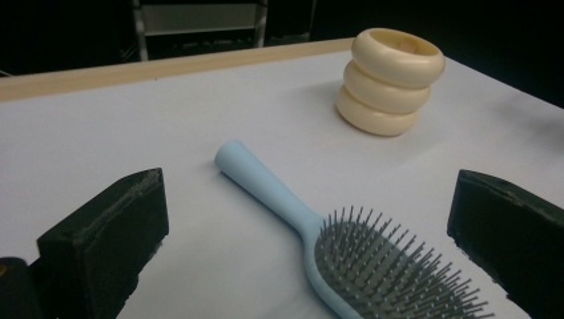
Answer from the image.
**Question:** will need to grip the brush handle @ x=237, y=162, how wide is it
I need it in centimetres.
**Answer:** 2 centimetres

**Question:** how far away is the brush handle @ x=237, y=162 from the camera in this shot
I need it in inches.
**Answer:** I'd say 10 inches.

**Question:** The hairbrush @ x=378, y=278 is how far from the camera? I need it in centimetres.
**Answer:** The camera is 18 centimetres from the hairbrush @ x=378, y=278.

